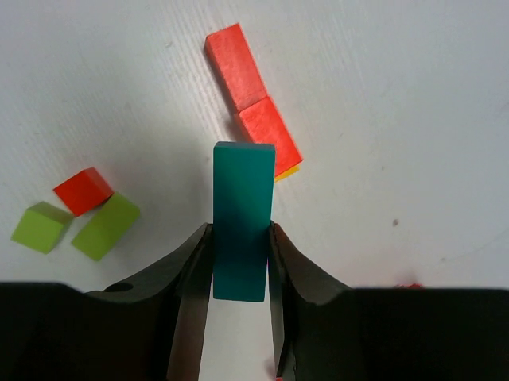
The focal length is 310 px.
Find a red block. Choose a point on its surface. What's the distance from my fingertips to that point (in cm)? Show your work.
Where the fingertips would meet: pixel (241, 229), depth ≈ 14.9 cm
Red block: pixel (85, 190), depth ≈ 21.4 cm
Ahead = object depth - fingertip depth = 21.4 - 14.9 = 6.5 cm
Right of the fingertips ≈ -11.1 cm
Down from the fingertips ≈ -2.0 cm
Distance = sqrt(ahead^2 + right^2 + down^2) = sqrt(6.5^2 + (-11.1)^2 + (-2.0)^2) = 13.0 cm
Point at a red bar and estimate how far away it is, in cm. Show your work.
Position in the image: (260, 119)
Opposite edges: (251, 106), (288, 169)
Apparent size = sqrt((288 - 251)^2 + (169 - 106)^2) = 73 px
True size ≈ 4.9 cm
Distance from the camera = focal length * true size / apparent size = 310 * 4.9 / 73 = 20.8 cm
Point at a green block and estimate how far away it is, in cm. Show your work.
Position in the image: (119, 213)
Opposite edges: (84, 252), (129, 202)
Apparent size = sqrt((129 - 84)^2 + (252 - 202)^2) = 67 px
True size ≈ 5.2 cm
Distance from the camera = focal length * true size / apparent size = 310 * 5.2 / 67 = 24.1 cm
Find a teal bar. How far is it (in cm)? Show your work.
Position in the image: (242, 164)
Opposite edges: (213, 220), (270, 223)
Apparent size = sqrt((270 - 213)^2 + (223 - 220)^2) = 57 px
True size ≈ 2.5 cm
Distance from the camera = focal length * true size / apparent size = 310 * 2.5 / 57 = 13.6 cm
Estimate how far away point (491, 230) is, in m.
0.323
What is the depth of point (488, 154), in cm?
30.4
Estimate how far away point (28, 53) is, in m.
0.212
